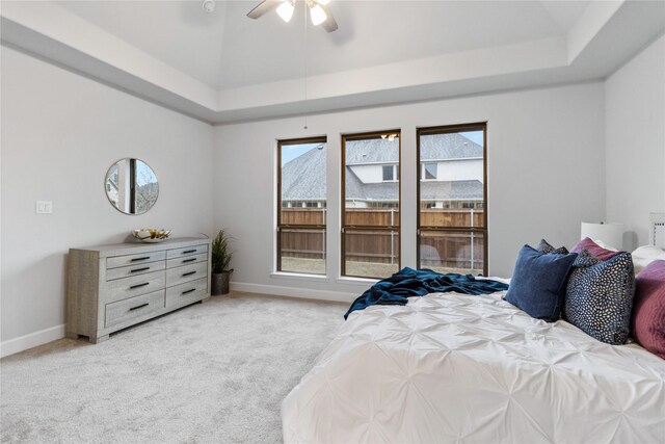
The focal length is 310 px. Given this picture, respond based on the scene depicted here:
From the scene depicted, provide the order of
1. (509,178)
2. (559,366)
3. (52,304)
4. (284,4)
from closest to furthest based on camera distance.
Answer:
(559,366) → (284,4) → (52,304) → (509,178)

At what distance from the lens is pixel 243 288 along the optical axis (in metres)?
4.72

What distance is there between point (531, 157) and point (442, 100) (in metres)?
1.22

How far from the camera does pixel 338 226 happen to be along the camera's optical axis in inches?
168

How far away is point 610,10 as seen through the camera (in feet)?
7.30

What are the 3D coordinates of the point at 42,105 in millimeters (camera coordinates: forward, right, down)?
(2838, -2665, -1068)

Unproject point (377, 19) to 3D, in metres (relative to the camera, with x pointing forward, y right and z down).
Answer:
(3.23, 0.47, -2.12)

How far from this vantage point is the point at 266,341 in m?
2.86

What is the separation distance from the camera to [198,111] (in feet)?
14.2

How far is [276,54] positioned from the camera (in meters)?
3.74

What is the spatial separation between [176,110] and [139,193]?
129 centimetres

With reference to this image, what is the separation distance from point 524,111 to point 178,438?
424 cm

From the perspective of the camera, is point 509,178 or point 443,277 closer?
point 443,277

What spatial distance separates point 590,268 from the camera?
5.26ft

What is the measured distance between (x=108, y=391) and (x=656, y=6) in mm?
4495

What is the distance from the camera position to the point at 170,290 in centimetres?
357

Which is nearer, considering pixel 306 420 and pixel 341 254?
pixel 306 420

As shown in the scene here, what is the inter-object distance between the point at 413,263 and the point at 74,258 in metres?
3.64

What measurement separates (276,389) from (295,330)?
1.07m

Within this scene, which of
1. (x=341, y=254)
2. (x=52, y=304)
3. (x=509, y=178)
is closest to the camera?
(x=52, y=304)

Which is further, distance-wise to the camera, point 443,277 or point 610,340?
point 443,277

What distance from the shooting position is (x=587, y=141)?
3.30 metres

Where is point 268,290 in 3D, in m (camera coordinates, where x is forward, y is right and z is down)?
(4.57, -0.95, 1.01)
